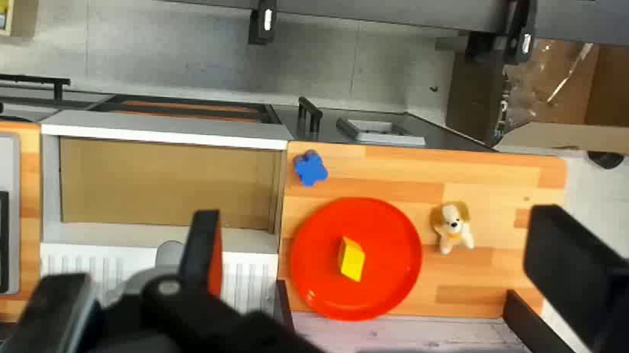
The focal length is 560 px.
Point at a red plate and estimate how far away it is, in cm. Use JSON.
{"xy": [364, 220], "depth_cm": 76.7}
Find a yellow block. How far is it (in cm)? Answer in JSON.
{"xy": [351, 251], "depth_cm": 73.5}
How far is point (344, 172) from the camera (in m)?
0.751
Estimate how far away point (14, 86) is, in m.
1.159
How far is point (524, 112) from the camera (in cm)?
133.7
